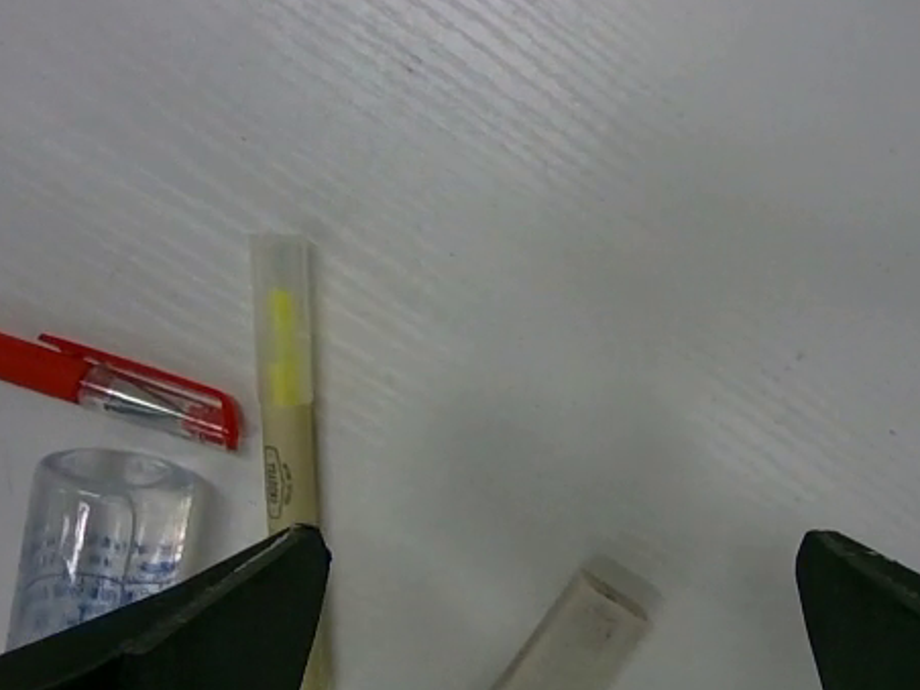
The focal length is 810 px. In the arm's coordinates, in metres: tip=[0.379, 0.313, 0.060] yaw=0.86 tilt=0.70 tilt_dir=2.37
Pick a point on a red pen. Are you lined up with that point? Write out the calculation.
Red pen: at (68, 371)
Spot straight below the gripper: (549, 489)
Offset right in the image: about -0.109 m
Offset up in the image: about 0.030 m
Image right, in the arm's axes = (cos(yaw), sin(yaw)) = (cos(0.86), sin(0.86)) = (0.652, 0.758)
Image up, in the arm's axes = (-sin(yaw), cos(yaw)) = (-0.758, 0.652)
Move = offset right * image right + offset up * image up = -0.109 * (0.652, 0.758) + 0.030 * (-0.758, 0.652) = (-0.094, -0.063) m
Target = tip + move = (0.379, 0.313) + (-0.094, -0.063) = (0.285, 0.250) m
Distance to move = sqrt((-0.094)^2 + (-0.063)^2) = 0.113 m
Lined up (within 0.02 m)? 0.113 >= 0.02, so no
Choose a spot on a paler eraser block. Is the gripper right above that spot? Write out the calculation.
Paler eraser block: at (585, 640)
Spot straight below the gripper: (549, 489)
Offset right in the image: about 0.008 m
Offset up in the image: about -0.035 m
Image right, in the arm's axes = (cos(yaw), sin(yaw)) = (cos(0.86), sin(0.86)) = (0.652, 0.758)
Image up, in the arm's axes = (-sin(yaw), cos(yaw)) = (-0.758, 0.652)
Move = offset right * image right + offset up * image up = 0.008 * (0.652, 0.758) + (-0.035) * (-0.758, 0.652) = (0.032, -0.017) m
Target = tip + move = (0.379, 0.313) + (0.032, -0.017) = (0.411, 0.296) m
Distance to move = sqrt(0.032^2 + (-0.017)^2) = 0.036 m
Lined up (within 0.02 m)? 0.036 >= 0.02, so no
